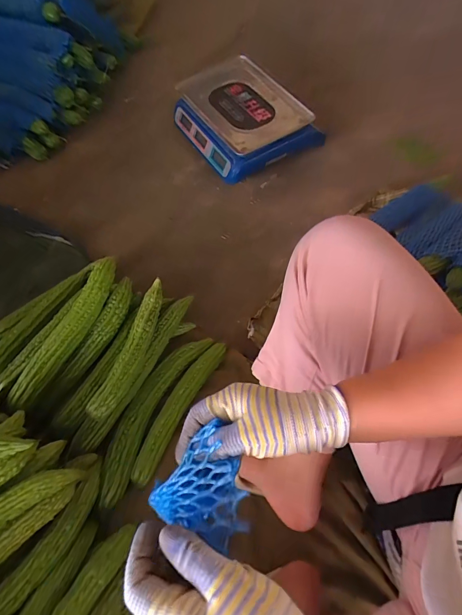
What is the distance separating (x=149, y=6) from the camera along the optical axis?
3.409ft

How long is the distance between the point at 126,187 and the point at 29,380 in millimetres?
573

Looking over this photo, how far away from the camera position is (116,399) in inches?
23.43

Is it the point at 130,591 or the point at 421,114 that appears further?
the point at 421,114

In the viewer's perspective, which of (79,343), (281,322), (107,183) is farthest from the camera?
(107,183)

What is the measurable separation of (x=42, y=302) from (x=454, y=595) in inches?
29.30

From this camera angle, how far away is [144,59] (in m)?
0.99

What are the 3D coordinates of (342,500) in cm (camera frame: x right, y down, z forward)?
(18.8, 32.6, 58.6)

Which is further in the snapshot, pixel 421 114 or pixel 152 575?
pixel 421 114

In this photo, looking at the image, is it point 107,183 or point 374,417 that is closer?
point 374,417

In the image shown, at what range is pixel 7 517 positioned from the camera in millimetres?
465

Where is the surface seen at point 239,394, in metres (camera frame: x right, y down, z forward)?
(0.008, 0.077, 0.307)

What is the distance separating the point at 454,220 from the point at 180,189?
640mm

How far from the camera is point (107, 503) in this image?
0.58 meters

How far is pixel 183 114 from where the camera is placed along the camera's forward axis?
0.89 metres

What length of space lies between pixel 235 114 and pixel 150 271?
438 mm

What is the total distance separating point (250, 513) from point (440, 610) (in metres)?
0.36

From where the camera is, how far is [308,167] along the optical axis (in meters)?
0.95

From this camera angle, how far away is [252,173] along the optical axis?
859mm

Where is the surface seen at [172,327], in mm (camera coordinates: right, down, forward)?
(-114, 39, 676)

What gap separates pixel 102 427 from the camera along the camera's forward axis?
0.60 meters

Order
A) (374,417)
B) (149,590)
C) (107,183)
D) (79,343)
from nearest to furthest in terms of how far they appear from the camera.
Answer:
(149,590), (374,417), (79,343), (107,183)

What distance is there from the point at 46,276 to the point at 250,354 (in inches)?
20.64
